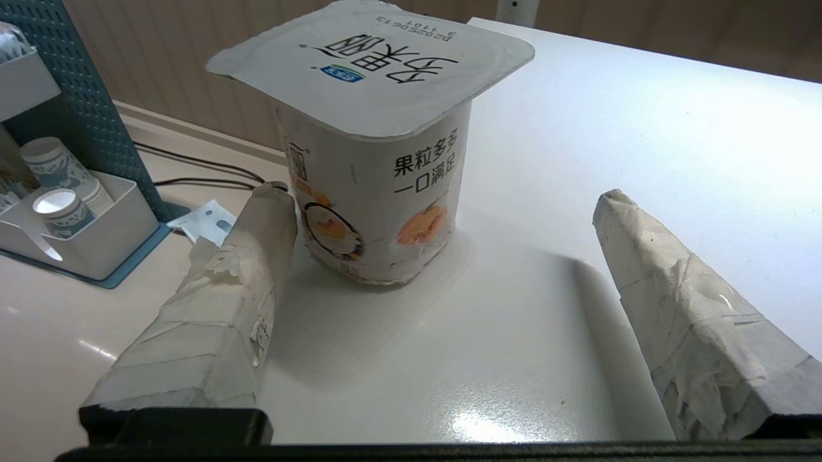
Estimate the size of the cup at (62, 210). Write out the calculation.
Real span ≈ 7.4 cm
Opposite edges: (48, 191), (78, 232)
Span in the image = √((78 − 48)² + (232 − 191)²) = 51 px
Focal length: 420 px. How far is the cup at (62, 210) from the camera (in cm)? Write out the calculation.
Depth = focal length × real span ÷ span in the image = 420 × 7.4 ÷ 51 = 60.9 cm
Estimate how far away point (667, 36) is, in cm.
50.4
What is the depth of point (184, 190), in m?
0.84
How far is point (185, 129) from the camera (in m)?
0.96
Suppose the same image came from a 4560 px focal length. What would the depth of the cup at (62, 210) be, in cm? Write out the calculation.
Depth = focal length × real span ÷ span in the image = 4560 × 7.4 ÷ 51 = 661.6 cm
